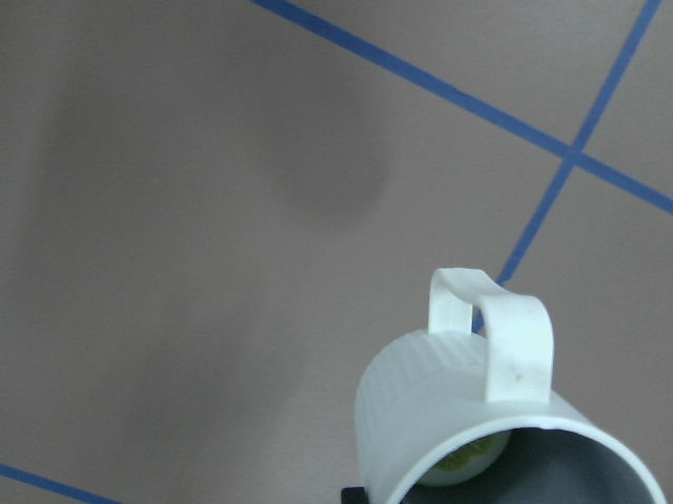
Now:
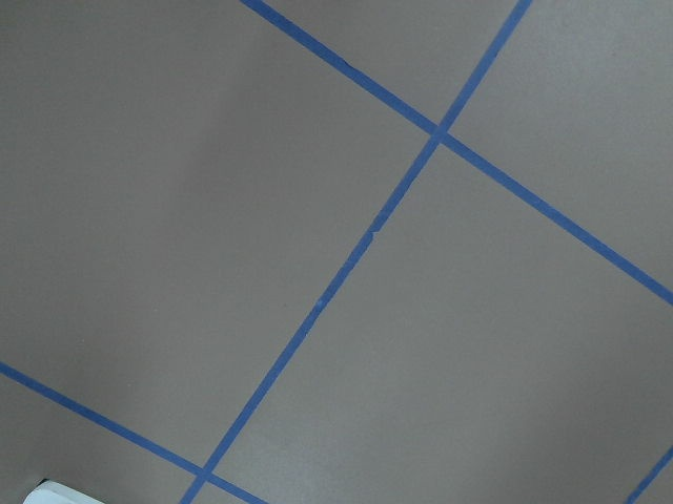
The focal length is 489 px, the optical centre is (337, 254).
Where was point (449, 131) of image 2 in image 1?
[583, 151]
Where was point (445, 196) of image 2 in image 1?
[585, 227]
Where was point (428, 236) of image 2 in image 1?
[569, 276]
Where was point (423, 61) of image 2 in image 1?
[546, 72]
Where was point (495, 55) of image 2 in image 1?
[632, 50]
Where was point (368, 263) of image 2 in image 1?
hidden
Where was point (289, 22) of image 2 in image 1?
[381, 52]
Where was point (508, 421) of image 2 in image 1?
[671, 461]
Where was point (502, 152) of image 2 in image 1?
[647, 165]
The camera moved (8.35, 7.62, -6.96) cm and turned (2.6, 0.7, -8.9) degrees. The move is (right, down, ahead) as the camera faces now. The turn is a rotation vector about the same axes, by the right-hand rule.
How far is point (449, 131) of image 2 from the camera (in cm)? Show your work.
Match in image 1: (583, 151)
Lens distortion: small
Without the rotation = (583, 151) rotated by (-2.6, -0.7, 8.9) degrees = (585, 213)
Shift in x = 585 − 449 = 136 px
Pixels from centre = 585 − 337 = 248 px
Depth = (focal length × move right − pixels from centre × move ahead) / shift = (489 × 8.35 − 248 × (-6.96)) / 136 = (4083.15 − (-1726.08)) / 136 = 5809.23 / 136 = 42.7 cm
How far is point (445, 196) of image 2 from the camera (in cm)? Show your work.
Match in image 1: (585, 227)
Lens distortion: small
Without the rotation = (585, 227) rotated by (-2.6, -0.7, 8.9) degrees = (577, 287)
Shift in x = 577 − 445 = 132 px
Pixels from centre = 577 − 337 = 240 px
Depth = (focal length × move right − pixels from centre × move ahead) / shift = (489 × 8.35 − 240 × (-6.96)) / 132 = (4083.15 − (-1670.4)) / 132 = 5753.55 / 132 = 43.6 cm
